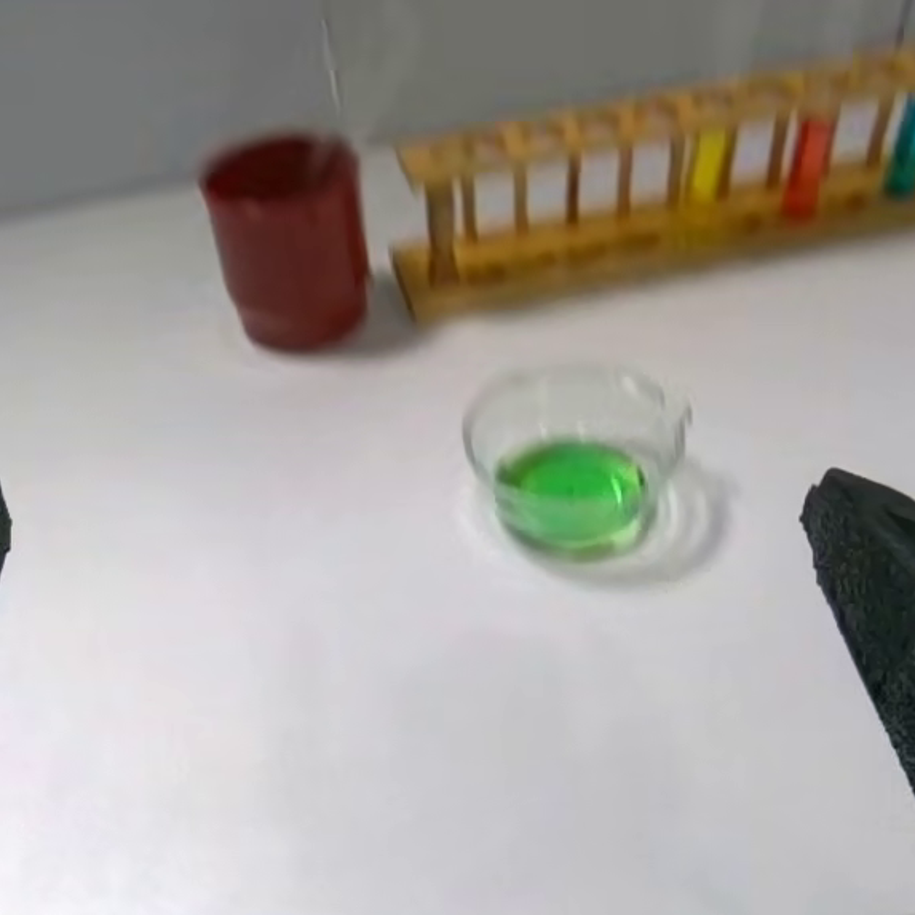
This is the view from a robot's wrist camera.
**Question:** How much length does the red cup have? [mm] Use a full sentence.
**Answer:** Physically, the red cup is about 112 mm in length.

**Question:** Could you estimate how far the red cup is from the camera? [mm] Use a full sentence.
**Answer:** Seen from the camera, the red cup lies at a depth of 504 mm.

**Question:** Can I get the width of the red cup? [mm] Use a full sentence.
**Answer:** The span of the red cup from edge to edge is 71 mm.

